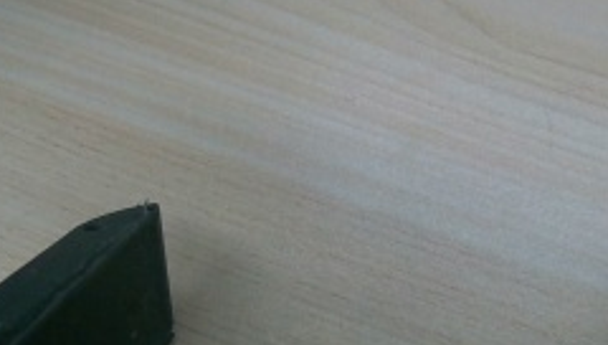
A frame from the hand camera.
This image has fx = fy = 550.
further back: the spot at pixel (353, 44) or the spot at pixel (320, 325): spot at pixel (353, 44)
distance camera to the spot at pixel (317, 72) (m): 0.124
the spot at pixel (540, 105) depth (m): 0.113
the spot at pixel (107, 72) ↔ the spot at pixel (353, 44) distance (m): 0.056
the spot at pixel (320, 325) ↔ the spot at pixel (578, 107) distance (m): 0.071
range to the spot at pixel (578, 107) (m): 0.111
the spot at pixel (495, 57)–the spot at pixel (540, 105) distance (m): 0.016
